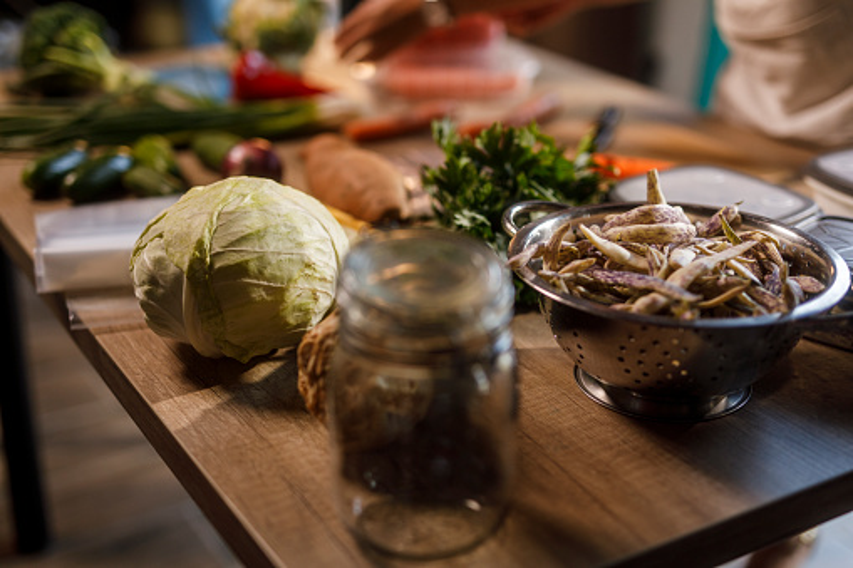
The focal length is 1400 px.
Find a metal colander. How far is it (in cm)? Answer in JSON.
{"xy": [667, 342], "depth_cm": 92.9}
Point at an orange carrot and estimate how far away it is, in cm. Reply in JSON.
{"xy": [398, 121], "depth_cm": 162.4}
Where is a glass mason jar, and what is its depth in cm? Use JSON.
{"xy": [424, 392], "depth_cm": 85.8}
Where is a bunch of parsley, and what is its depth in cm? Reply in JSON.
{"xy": [506, 181], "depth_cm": 120.3}
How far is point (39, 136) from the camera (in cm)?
153.5
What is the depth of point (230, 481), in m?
0.936
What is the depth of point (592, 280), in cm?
97.2
